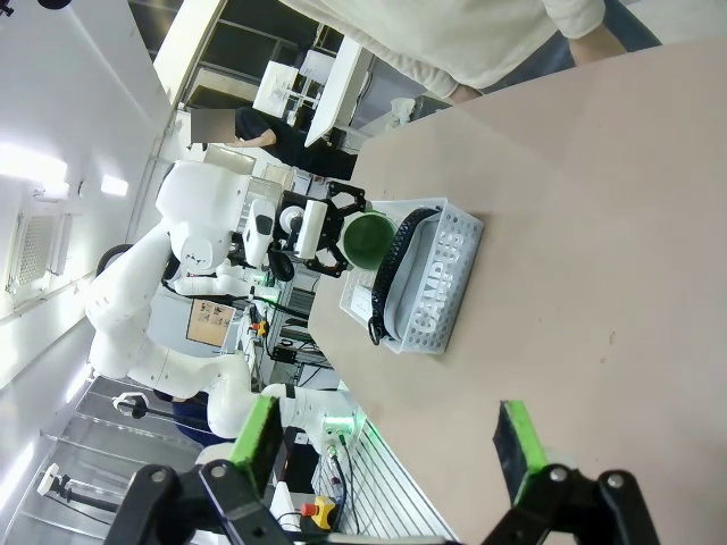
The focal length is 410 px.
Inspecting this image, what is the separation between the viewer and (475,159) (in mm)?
602

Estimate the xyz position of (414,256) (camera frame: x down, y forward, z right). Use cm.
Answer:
(-3.4, 56.9, 6.9)

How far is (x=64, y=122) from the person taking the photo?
2374mm

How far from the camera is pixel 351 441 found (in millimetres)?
1023

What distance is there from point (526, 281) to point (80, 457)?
4.644 m

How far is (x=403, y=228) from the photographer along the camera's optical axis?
1.819 ft

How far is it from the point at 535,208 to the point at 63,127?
3347 millimetres

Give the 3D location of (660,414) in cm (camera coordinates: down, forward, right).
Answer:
(10.6, 25.3, 23.4)

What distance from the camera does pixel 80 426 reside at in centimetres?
359.0

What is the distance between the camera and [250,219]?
1.804ft

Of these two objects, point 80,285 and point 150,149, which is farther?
point 150,149

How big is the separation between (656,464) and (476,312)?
30.9 cm

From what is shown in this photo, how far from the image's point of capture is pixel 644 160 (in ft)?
1.036

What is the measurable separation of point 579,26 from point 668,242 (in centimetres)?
31.6

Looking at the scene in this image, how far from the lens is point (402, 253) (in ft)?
1.849

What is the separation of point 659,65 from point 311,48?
590.5 cm

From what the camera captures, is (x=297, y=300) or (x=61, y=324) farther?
(x=61, y=324)

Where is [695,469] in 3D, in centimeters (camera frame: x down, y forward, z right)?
(13.9, 20.7, 24.4)

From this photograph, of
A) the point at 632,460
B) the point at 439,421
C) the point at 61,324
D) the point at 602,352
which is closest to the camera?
the point at 632,460

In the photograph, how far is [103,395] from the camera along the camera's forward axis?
4.055 metres

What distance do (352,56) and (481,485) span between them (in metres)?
2.117

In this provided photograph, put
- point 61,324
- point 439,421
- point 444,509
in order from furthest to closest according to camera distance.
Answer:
1. point 61,324
2. point 439,421
3. point 444,509

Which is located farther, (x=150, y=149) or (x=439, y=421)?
(x=150, y=149)
